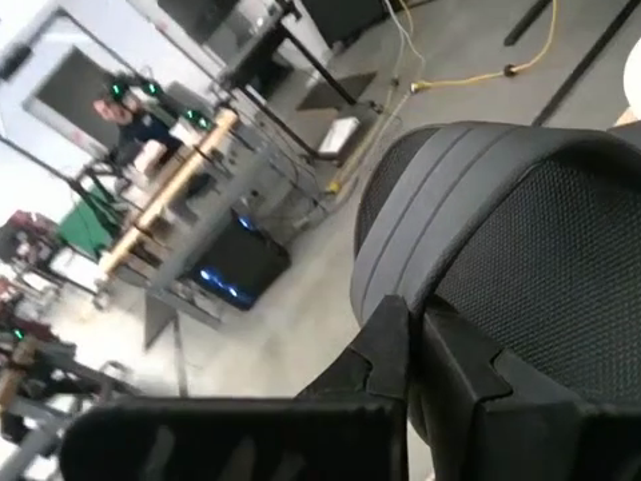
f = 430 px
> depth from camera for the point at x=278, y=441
About 0.1 feet from the camera.
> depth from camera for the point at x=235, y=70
About 9.3 feet from the camera.
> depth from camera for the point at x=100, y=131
About 10.8 feet from the camera.
